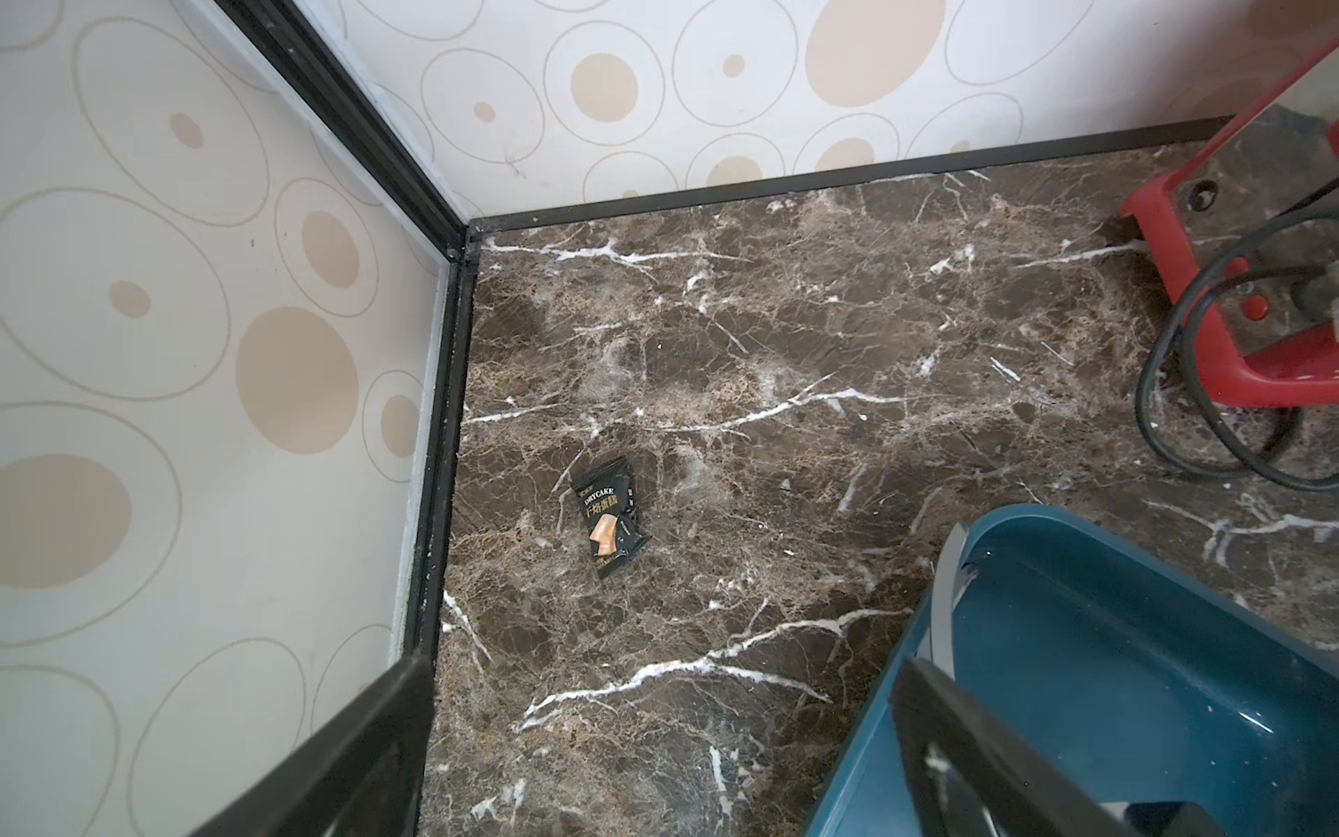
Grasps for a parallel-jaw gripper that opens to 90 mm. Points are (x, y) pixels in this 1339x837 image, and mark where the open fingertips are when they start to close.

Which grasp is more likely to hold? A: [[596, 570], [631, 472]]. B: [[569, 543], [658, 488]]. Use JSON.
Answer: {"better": "B", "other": "too_narrow"}

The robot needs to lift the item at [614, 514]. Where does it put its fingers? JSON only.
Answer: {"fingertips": [[578, 531], [650, 498]]}

